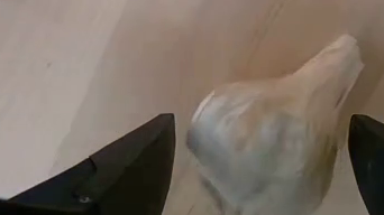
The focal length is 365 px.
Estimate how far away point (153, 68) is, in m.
0.142
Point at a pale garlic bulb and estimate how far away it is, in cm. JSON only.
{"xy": [271, 137], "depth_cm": 10.1}
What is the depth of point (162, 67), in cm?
14.2
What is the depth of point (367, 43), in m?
0.133
